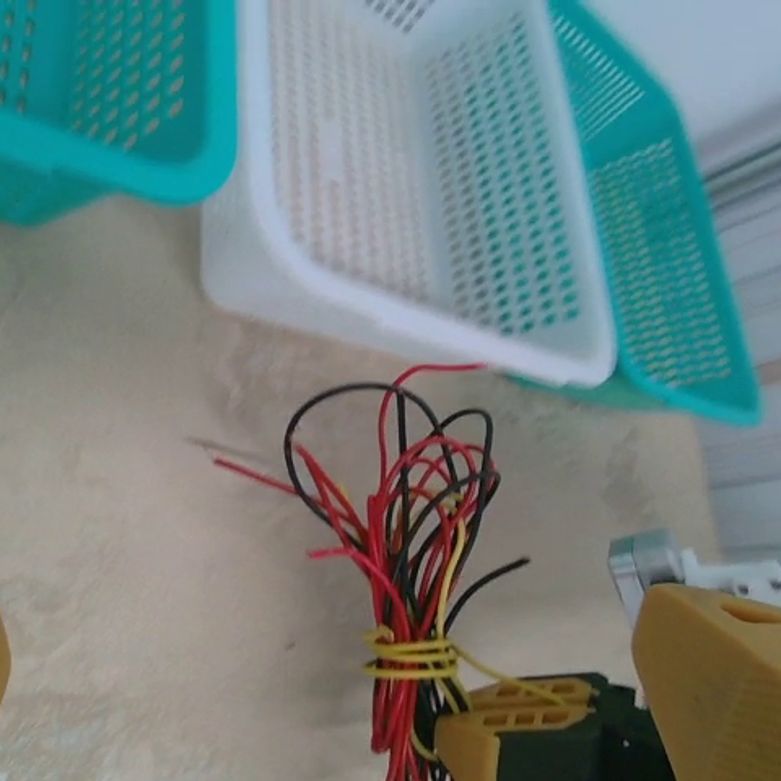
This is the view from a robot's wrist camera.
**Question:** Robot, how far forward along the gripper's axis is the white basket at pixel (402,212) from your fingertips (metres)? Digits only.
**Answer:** 0.392

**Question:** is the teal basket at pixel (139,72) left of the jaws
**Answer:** Yes.

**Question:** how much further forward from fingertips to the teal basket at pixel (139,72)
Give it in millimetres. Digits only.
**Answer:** 220

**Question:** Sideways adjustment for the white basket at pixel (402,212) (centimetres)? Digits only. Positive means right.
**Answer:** 6.4

